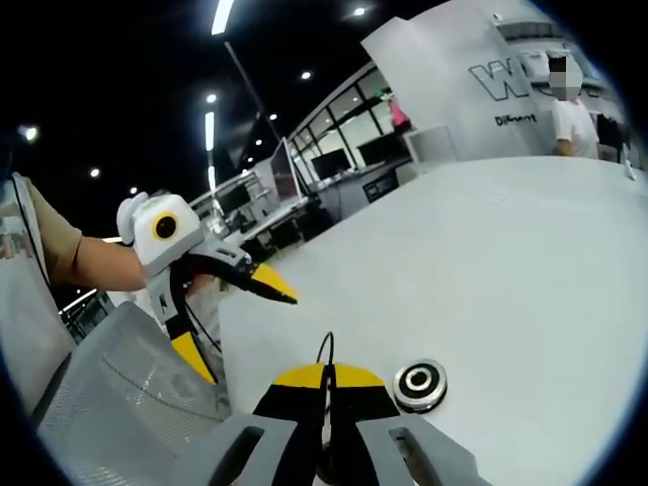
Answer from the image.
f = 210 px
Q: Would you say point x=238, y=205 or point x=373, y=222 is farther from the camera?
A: point x=238, y=205
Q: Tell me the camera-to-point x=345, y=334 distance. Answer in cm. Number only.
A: 23.8
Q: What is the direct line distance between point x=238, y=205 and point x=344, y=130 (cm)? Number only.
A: 229.2
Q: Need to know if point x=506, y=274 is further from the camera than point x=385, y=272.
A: No.
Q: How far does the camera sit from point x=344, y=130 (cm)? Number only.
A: 337.8
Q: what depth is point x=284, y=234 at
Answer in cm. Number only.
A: 298.7
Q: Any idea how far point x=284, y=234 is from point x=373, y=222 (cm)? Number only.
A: 254.2
